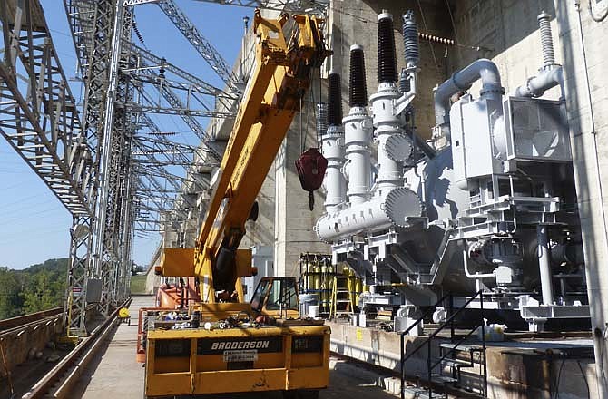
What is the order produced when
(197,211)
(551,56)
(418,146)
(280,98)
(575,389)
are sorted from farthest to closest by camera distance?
1. (197,211)
2. (418,146)
3. (551,56)
4. (280,98)
5. (575,389)

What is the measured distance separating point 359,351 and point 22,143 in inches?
376

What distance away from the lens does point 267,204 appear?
32.0 m

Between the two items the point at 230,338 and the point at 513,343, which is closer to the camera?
the point at 230,338

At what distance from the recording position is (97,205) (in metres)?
22.7

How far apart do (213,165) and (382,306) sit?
88.3 feet

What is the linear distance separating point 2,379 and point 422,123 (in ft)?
62.9

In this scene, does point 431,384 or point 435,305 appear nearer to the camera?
point 431,384

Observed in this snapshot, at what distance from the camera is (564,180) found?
30.3ft

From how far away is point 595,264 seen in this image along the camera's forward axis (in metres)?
6.69

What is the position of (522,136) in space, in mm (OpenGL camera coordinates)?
(3822, 1104, -8812)

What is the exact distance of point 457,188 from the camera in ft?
36.1

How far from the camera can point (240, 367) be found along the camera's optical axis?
7.58 metres

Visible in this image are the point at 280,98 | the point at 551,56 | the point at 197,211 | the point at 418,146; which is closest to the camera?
the point at 280,98

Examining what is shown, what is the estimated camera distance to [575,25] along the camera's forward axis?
722 cm

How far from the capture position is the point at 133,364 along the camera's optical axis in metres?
13.6

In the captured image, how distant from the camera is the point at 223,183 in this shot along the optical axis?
10594 millimetres

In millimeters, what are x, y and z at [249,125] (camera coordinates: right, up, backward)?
(-1033, 1392, -9469)

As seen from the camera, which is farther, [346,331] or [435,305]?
[346,331]

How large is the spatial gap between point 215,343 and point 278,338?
97 cm

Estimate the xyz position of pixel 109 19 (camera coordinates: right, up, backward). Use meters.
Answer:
(-7.58, 7.01, -19.59)

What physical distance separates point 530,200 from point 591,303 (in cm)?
253

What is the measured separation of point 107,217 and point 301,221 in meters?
14.4
